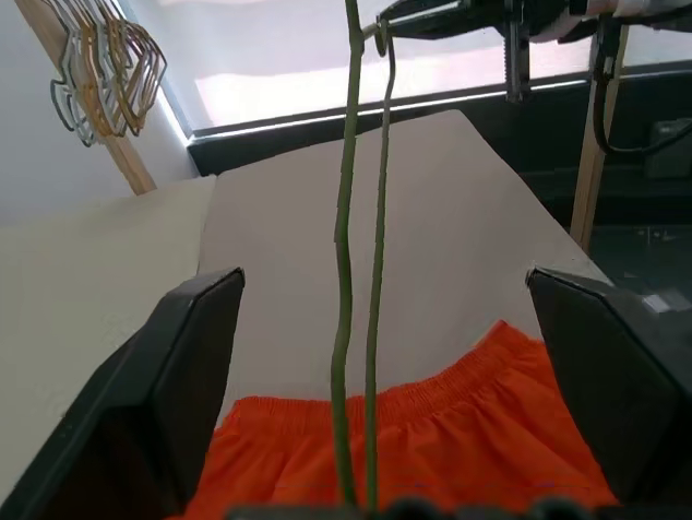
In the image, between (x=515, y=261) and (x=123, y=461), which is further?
(x=515, y=261)

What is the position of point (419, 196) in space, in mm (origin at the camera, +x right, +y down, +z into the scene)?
(85, -75, 501)

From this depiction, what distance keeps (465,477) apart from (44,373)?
1.337 ft

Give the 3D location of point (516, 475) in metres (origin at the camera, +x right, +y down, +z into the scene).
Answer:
(0.096, 0.122, 0.239)

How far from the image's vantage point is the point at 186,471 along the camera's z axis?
0.230 ft

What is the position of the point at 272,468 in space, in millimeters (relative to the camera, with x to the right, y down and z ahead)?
(-47, 131, 267)

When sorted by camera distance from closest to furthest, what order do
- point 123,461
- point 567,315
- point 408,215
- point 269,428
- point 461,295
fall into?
point 123,461 → point 567,315 → point 269,428 → point 461,295 → point 408,215

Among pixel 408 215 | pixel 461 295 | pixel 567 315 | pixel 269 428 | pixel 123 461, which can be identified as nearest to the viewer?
pixel 123 461

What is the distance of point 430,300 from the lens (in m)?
0.374

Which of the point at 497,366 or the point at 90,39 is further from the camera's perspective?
the point at 90,39

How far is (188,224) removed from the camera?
573 mm

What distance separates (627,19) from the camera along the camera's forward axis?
10.84 inches

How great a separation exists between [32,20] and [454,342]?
63.0cm

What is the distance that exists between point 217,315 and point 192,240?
486 millimetres

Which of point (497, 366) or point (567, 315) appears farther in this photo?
point (497, 366)

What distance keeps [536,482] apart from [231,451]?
7.17 inches

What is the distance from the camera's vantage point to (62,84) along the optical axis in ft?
1.671

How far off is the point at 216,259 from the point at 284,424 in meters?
0.261

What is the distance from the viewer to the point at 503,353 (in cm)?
29.6

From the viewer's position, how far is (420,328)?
13.94 inches

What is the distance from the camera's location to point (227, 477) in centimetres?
26.4

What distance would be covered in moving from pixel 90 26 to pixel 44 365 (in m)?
0.428

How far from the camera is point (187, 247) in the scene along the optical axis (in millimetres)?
531
